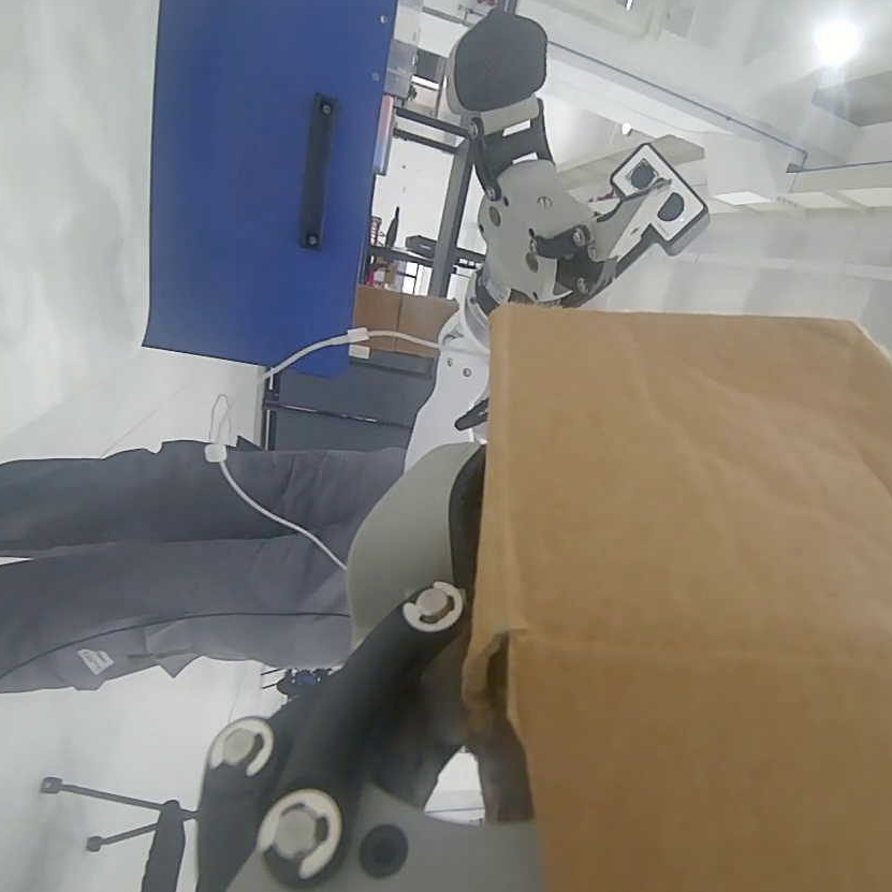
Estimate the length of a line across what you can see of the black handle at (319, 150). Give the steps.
Physical size ≈ 14.0 cm
Edge pixels: (309, 248), (326, 95)
Apparent size = √((326 − 309)² + (248 − 95)²) = 154 px
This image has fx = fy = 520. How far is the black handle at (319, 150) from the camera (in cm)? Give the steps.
Depth = focal length × physical size / apparent size = 520 × 14.0 / 154 = 47.3 cm
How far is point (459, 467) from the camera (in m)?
0.10
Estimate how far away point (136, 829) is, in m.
1.97
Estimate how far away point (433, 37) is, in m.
4.63
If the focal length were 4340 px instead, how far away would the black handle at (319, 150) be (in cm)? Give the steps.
Depth = focal length × physical size / apparent size = 4340 × 14.0 / 154 = 394.5 cm
